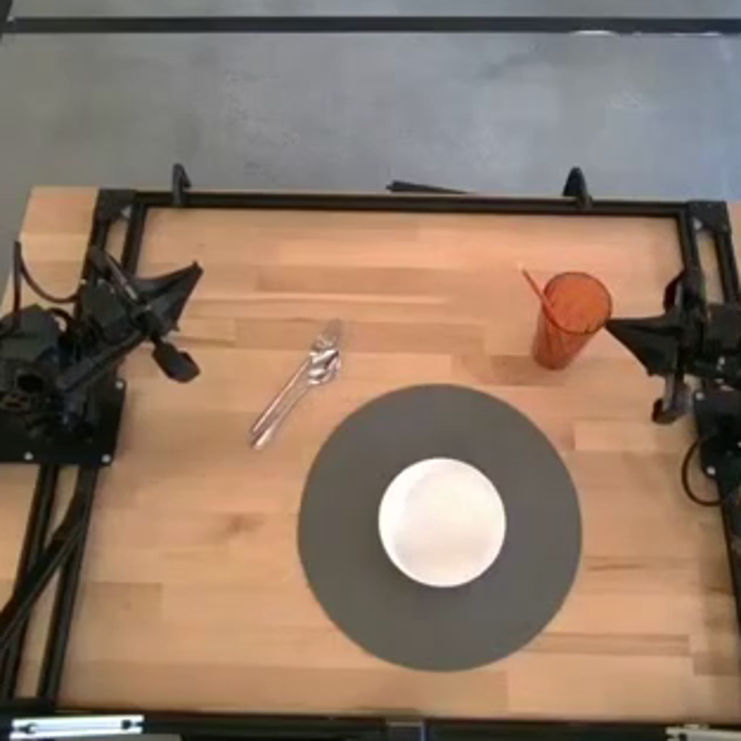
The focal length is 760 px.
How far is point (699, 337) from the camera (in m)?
0.841
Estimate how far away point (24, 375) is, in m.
0.820
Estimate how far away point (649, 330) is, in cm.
86.5
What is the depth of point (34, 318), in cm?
77.3
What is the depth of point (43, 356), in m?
0.783
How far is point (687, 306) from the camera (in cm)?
88.2
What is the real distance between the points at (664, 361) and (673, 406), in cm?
5.7
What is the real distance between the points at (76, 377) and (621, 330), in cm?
61.5
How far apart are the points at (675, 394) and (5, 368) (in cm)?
73.9
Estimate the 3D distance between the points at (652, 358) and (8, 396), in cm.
72.6
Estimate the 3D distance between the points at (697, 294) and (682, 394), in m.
0.127
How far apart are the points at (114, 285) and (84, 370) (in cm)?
10.5
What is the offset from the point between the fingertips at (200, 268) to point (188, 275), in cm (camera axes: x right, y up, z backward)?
-1.3, -0.9, 0.4
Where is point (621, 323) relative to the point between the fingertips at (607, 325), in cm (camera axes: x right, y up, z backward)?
1.5, 0.3, 0.6
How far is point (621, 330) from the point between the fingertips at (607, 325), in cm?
1.7
